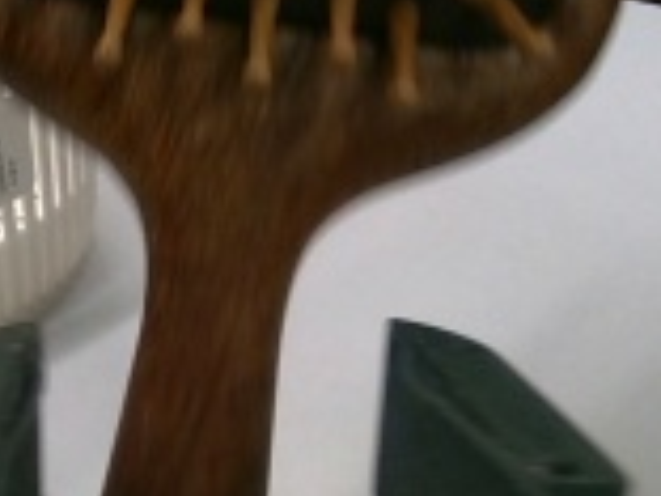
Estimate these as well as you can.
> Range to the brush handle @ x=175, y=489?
0.084 meters
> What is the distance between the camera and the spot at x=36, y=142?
0.248 meters
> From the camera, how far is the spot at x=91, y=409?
0.242 meters
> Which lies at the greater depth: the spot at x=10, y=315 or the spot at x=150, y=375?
the spot at x=10, y=315
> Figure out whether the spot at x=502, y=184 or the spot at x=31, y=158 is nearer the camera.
the spot at x=31, y=158
